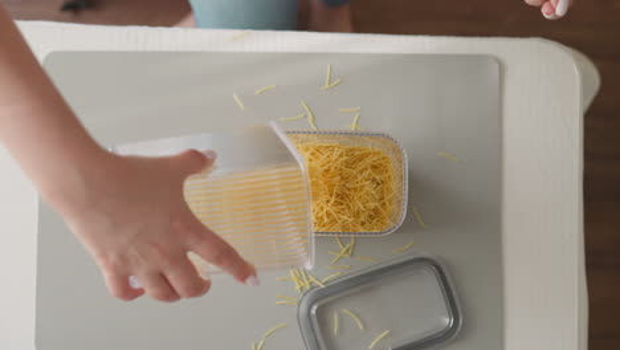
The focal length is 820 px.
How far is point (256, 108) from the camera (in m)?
0.79
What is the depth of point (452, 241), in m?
0.79
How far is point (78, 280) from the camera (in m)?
0.78
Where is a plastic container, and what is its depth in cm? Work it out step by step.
Position in the image: (248, 192)
Opposite edges: (182, 137), (311, 251)
Size in pixels = √((311 - 182)² + (251 - 137)²) = 172 px
True size ≈ 14.5 cm
Depth = focal length · true size / size in pixels = 820 · 14.5 / 172 = 69.1 cm
